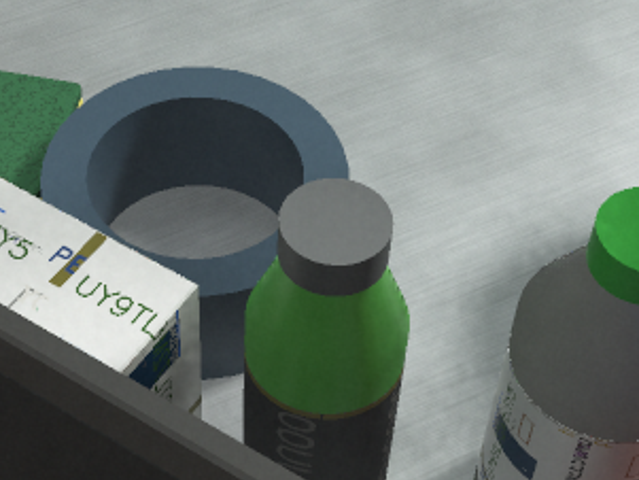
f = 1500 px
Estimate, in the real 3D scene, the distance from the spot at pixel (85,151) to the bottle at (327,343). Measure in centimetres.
16.1 centimetres
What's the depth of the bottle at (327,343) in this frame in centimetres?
40.1 centimetres
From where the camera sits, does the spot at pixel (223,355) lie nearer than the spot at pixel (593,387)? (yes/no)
no
